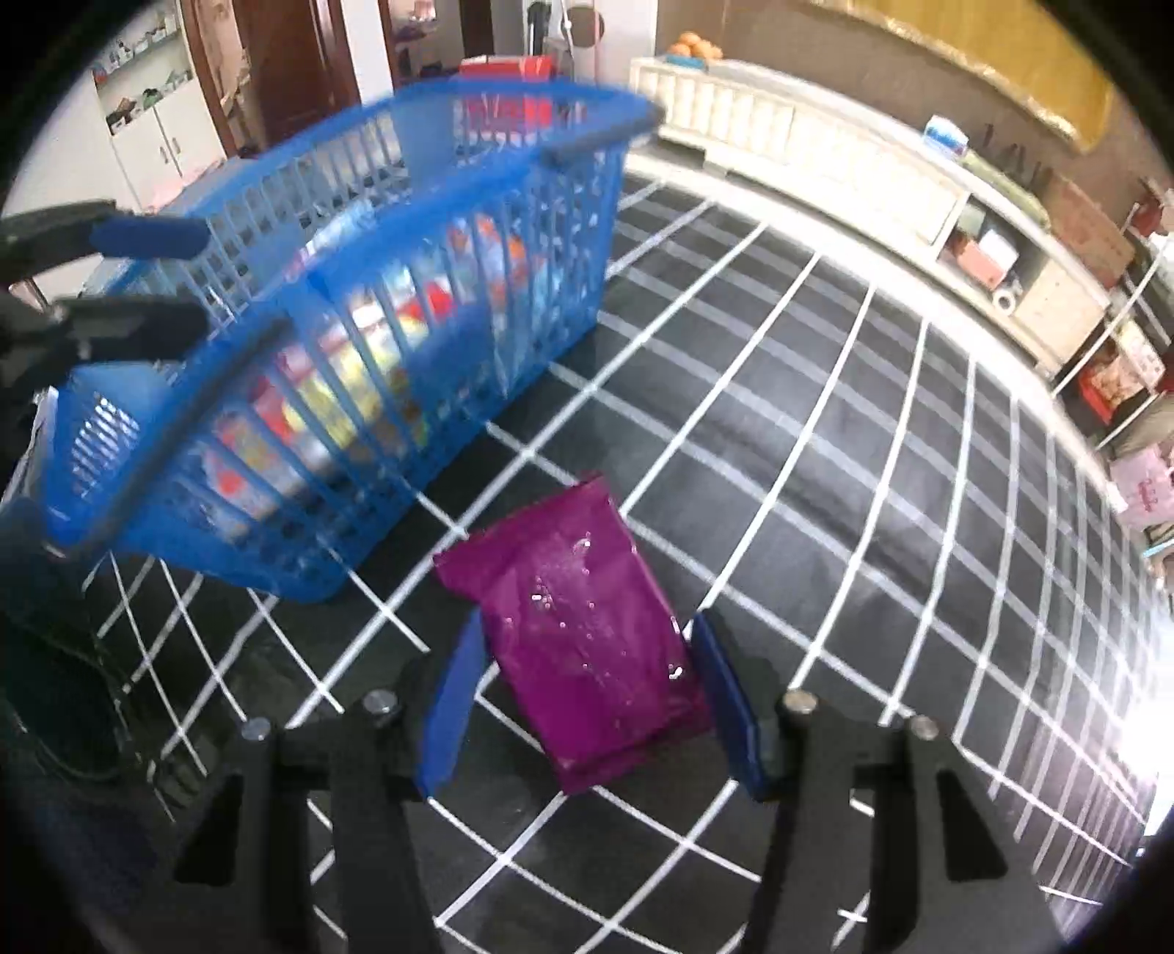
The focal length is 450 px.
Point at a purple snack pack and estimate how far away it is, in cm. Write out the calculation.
Location: (580, 627)
Opposite edges: (505, 676), (661, 594)
Span in the image = sqrt((661 - 505)**2 + (676 - 594)**2) = 176 px
Real span ~ 4.7 cm
Distance = focal length * real span / span in the image = 450 * 4.7 / 176 = 12.0 cm
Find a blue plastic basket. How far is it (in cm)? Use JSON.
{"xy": [458, 210], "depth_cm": 9.3}
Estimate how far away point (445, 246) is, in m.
0.101
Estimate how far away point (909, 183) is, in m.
0.807
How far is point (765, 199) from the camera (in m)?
1.124
